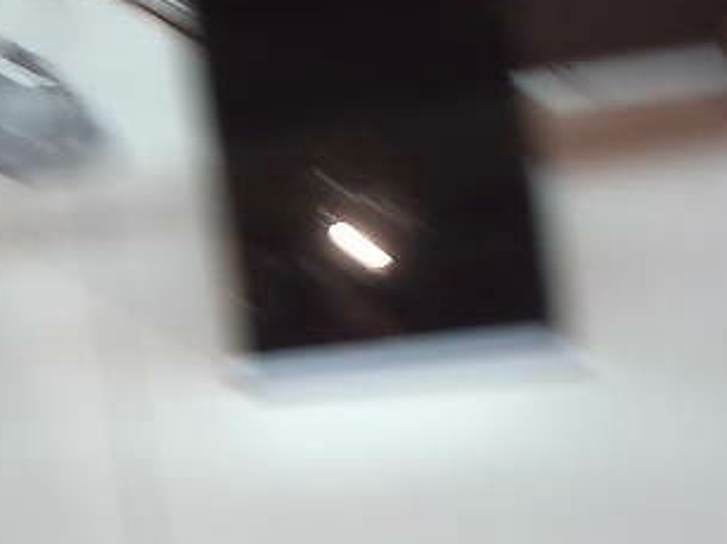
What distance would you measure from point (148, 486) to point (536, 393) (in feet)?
0.718

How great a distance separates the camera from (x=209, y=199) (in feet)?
2.540

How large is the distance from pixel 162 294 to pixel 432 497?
0.789ft

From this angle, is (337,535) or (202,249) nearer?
(337,535)

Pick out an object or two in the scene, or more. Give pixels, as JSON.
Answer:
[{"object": "mirror", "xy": [375, 143]}]

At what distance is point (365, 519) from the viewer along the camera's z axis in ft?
1.713

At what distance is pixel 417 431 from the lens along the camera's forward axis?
0.573 m

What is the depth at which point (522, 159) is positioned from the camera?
0.636 metres

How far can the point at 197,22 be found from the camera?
604mm

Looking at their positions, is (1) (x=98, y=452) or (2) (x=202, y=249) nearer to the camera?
(1) (x=98, y=452)

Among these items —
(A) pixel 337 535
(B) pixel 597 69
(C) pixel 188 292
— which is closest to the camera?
(A) pixel 337 535

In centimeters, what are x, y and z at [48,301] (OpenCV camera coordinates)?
(-20.2, 1.9, 67.4)

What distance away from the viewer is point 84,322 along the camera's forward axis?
655 mm

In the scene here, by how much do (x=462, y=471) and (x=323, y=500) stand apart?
0.242 feet

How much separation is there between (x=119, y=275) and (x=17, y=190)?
5.82 inches

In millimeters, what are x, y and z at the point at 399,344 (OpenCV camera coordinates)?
(21, 42, 621)

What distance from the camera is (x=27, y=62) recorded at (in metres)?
0.829

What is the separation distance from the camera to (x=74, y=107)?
2.720 feet
